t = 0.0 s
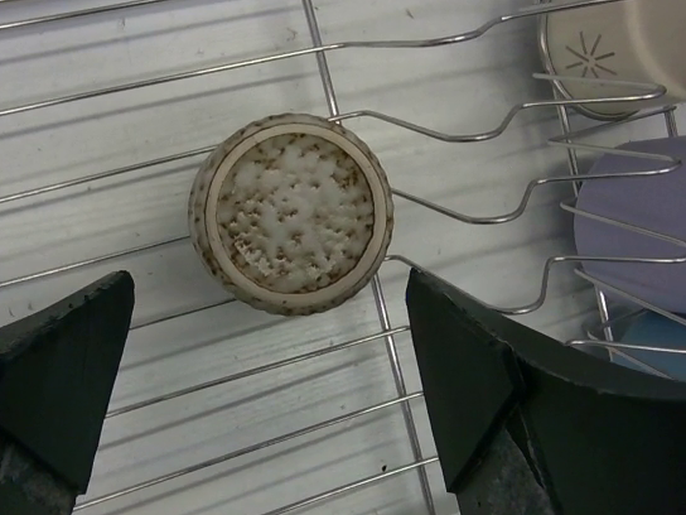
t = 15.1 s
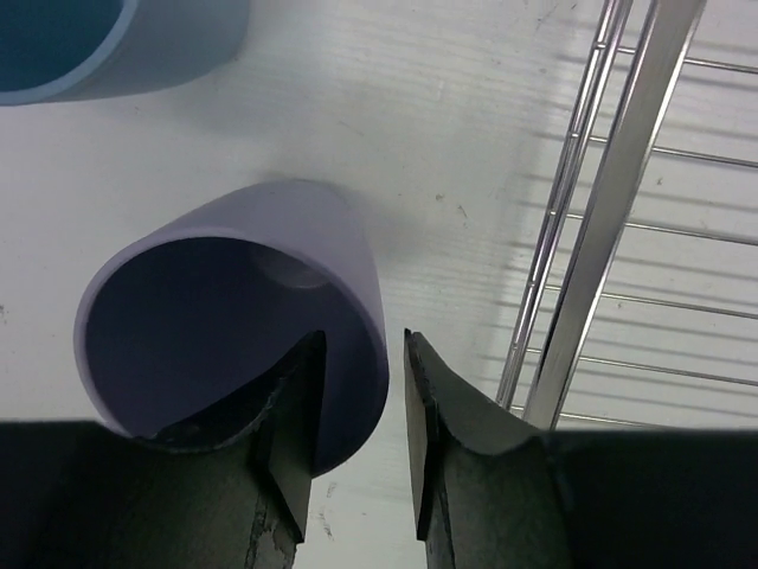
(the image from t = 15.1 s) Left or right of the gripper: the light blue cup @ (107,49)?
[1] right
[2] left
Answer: [2]
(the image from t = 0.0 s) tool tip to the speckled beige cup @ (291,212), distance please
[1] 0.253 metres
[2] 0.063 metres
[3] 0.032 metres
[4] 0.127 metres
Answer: [3]
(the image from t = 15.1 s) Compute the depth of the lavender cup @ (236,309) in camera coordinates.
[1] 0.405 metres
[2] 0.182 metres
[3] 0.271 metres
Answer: [2]
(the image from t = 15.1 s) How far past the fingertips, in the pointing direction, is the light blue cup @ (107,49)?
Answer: 0.019 metres
